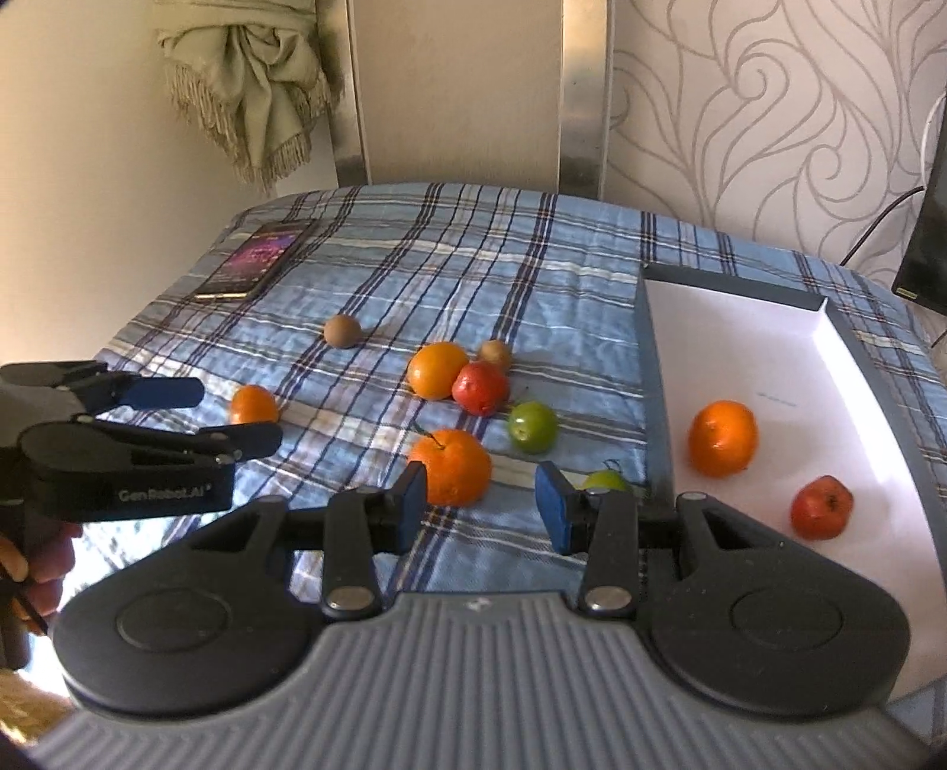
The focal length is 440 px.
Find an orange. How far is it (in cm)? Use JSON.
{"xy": [725, 437], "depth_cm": 18.8}
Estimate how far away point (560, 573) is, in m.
0.175
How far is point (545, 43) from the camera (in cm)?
41.6
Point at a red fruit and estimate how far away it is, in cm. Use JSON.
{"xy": [481, 388], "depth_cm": 23.8}
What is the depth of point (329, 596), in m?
0.055
